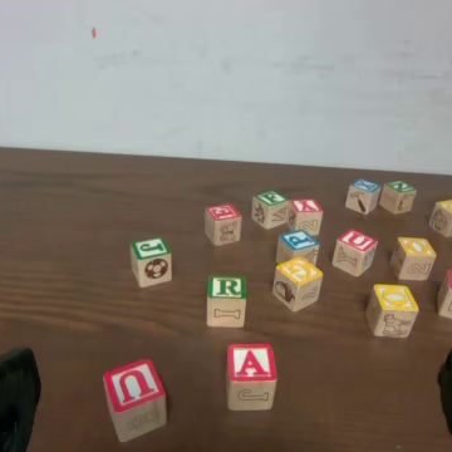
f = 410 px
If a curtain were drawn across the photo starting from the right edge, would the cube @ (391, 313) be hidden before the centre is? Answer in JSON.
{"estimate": "yes"}
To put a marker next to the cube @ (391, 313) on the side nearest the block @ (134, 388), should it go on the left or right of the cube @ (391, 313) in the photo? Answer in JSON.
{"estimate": "left"}
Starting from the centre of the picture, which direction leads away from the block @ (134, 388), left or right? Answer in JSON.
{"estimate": "right"}
